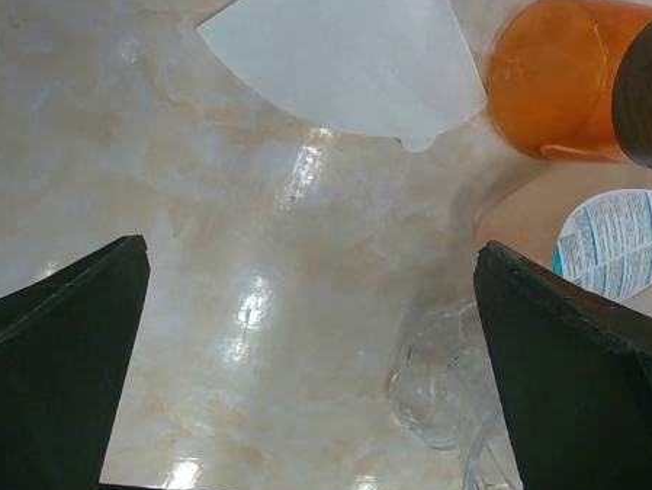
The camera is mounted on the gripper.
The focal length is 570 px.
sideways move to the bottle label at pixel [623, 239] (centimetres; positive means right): 16.6
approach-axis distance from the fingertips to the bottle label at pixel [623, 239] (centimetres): 8.8
